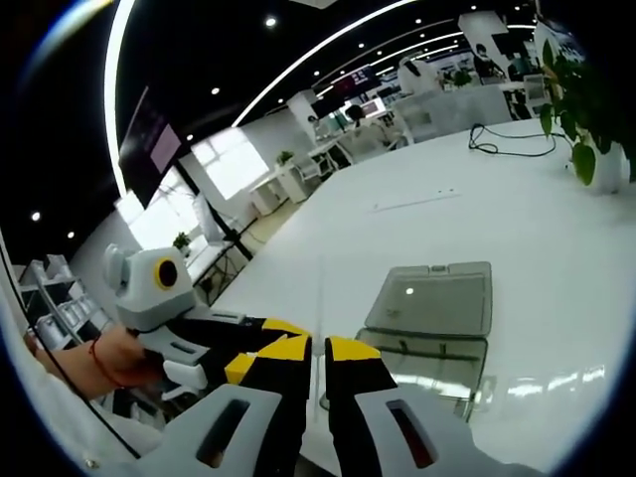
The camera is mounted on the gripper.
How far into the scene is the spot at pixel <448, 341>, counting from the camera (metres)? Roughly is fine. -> ~0.18 metres.
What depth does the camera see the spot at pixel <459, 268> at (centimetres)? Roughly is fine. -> ~25 centimetres.
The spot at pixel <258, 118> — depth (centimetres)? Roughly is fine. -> ~541 centimetres.
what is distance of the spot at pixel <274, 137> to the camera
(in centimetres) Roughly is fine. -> ~568 centimetres.
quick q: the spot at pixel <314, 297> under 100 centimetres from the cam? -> Yep.
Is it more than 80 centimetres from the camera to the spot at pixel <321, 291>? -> Nope.
